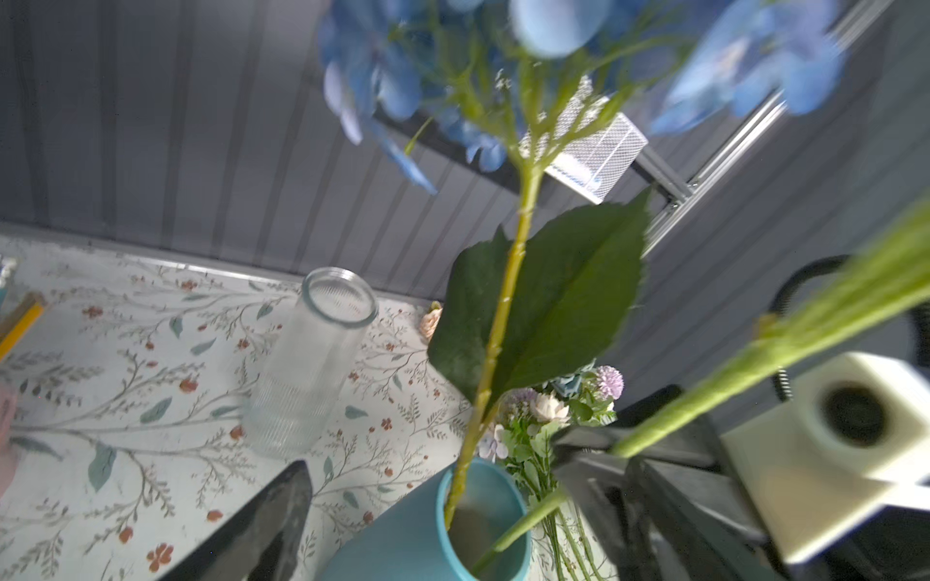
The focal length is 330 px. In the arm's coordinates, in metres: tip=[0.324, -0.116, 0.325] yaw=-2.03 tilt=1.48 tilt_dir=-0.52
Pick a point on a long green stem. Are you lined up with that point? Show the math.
Long green stem: at (531, 176)
Where the gripper would land if it went straight down: below the image
Gap right in the image ≈ 0.002 m
Gap up in the image ≈ 0.105 m
Image right, in the arm's axes = (cos(yaw), sin(yaw)) = (cos(-2.03), sin(-2.03)) = (-0.443, -0.896)
Image up, in the arm's axes = (-sin(yaw), cos(yaw)) = (0.896, -0.443)
Move = gap right * image right + gap up * image up = 0.002 * (-0.443, -0.896) + 0.105 * (0.896, -0.443) = (0.093, -0.048) m
New position = tip + move = (0.324, -0.116) + (0.093, -0.048) = (0.417, -0.164) m
Length of the move = sqrt(0.093^2 + (-0.048)^2) = 0.105 m
Lined up (within 0.02 m)? 0.105 >= 0.02, so no
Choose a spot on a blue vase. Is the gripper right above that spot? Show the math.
Blue vase: at (402, 549)
Where the gripper would land if it went straight down: below the image
Gap right in the image ≈ 0.034 m
Gap up in the image ≈ 0.033 m
Image right, in the arm's axes = (cos(yaw), sin(yaw)) = (cos(-2.03), sin(-2.03)) = (-0.443, -0.896)
Image up, in the arm's axes = (-sin(yaw), cos(yaw)) = (0.896, -0.443)
Move = gap right * image right + gap up * image up = 0.034 * (-0.443, -0.896) + 0.033 * (0.896, -0.443) = (0.015, -0.045) m
New position = tip + move = (0.324, -0.116) + (0.015, -0.045) = (0.339, -0.161) m
Length of the move = sqrt(0.015^2 + (-0.045)^2) = 0.047 m
Lined up (within 0.02 m)? 0.047 >= 0.02, so no
